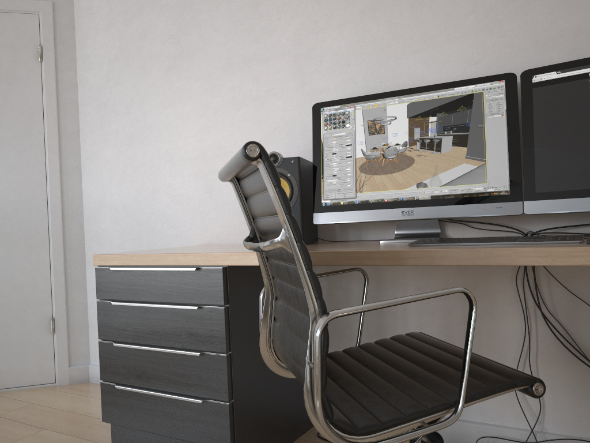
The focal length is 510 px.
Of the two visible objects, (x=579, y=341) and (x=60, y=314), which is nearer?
(x=579, y=341)

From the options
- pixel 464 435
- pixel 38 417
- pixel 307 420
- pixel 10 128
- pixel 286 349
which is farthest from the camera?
pixel 10 128

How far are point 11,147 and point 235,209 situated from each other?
4.59 feet

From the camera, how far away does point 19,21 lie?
281 centimetres

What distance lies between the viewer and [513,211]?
63.3 inches

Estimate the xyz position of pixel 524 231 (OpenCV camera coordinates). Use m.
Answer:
(0.77, 0.03, 1.73)

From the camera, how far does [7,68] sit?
2794 millimetres

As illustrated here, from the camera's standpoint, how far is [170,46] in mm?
2521

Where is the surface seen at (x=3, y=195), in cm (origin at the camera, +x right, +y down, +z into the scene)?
(-159, -14, 278)

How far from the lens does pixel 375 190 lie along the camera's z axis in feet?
5.94

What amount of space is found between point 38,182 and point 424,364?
2.40 m

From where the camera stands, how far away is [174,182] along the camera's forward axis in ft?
8.29

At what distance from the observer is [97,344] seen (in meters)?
2.84

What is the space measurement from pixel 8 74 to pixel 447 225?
97.0 inches

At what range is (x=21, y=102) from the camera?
111 inches

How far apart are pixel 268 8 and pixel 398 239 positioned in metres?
1.17

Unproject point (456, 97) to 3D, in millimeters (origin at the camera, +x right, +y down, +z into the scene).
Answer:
(541, -417, 1716)

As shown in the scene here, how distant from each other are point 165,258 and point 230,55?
3.51 ft

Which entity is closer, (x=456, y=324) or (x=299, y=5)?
(x=456, y=324)

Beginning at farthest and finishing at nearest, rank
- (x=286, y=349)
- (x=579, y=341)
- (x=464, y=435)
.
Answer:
(x=464, y=435)
(x=579, y=341)
(x=286, y=349)

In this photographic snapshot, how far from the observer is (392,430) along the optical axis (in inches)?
39.5

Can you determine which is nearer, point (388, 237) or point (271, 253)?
point (271, 253)

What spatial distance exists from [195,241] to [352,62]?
3.63 ft
